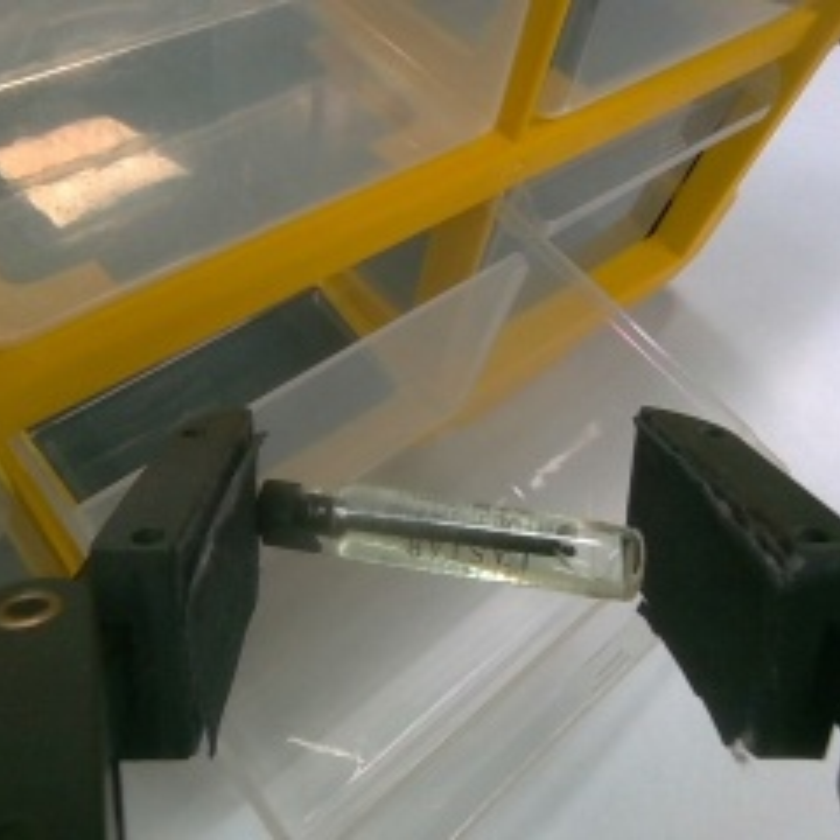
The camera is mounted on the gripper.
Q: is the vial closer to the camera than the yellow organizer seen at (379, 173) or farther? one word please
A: closer
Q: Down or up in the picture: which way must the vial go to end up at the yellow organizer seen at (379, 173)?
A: up
